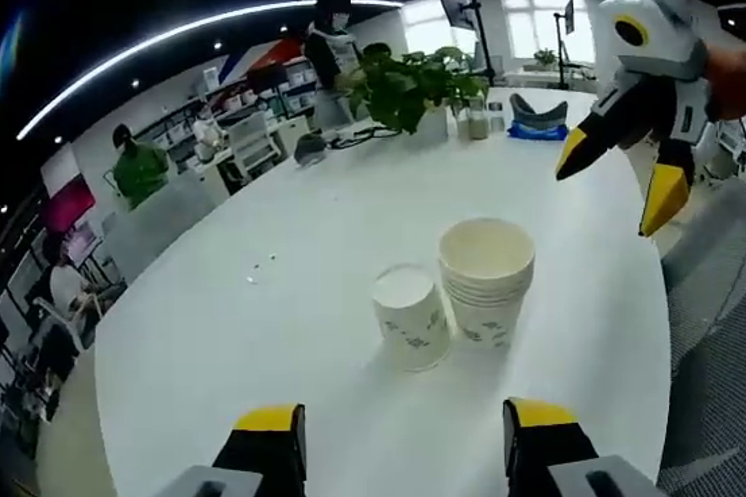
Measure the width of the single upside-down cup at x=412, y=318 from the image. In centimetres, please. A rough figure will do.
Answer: 6 cm
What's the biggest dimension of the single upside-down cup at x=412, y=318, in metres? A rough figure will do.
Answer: 0.10 m
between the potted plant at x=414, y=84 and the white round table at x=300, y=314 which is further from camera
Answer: the potted plant
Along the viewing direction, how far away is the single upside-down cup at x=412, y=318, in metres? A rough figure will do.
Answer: 0.23 m
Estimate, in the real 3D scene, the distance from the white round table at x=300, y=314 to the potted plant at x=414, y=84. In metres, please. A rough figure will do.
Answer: 0.60 m
